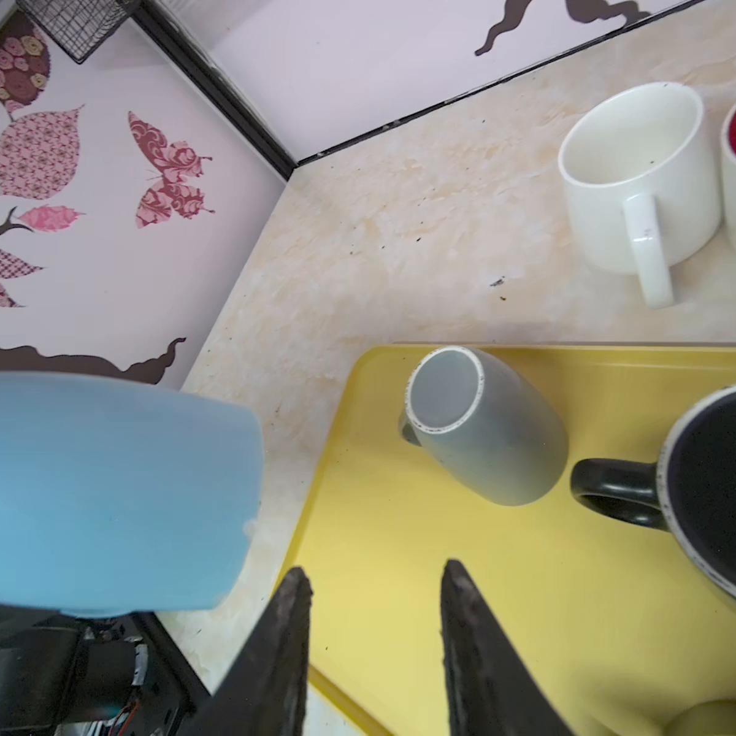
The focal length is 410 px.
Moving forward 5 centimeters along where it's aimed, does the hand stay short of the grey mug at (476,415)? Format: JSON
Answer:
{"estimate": true}
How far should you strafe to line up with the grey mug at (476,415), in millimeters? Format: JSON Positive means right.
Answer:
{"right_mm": 53}
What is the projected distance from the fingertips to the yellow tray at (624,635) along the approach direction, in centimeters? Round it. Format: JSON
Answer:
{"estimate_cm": 7}
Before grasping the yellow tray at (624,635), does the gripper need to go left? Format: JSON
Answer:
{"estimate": false}
